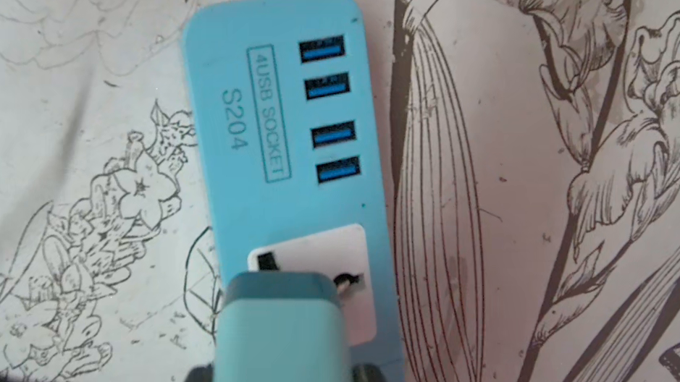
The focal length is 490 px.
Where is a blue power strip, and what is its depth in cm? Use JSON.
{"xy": [273, 53], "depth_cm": 12.6}
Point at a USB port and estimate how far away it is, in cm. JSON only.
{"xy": [330, 83], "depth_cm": 13.1}
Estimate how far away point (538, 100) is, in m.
0.180
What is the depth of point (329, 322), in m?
0.096
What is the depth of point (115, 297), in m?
0.155
